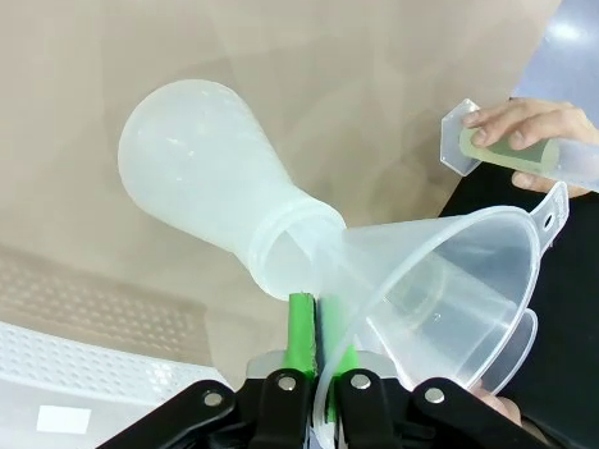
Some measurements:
camera distance difference the spot at pixel (489,191) vs the spot at pixel (202,110): 215 millimeters
the spot at pixel (333,378) depth value: 116 millimeters
straight-line distance the spot at pixel (489,191) to the spot at pixel (13,445): 563 millimeters
the spot at pixel (223,54) range from camera: 313 millimeters
camera proximity the spot at pixel (351,435) vs the spot at pixel (13,445): the spot at pixel (351,435)
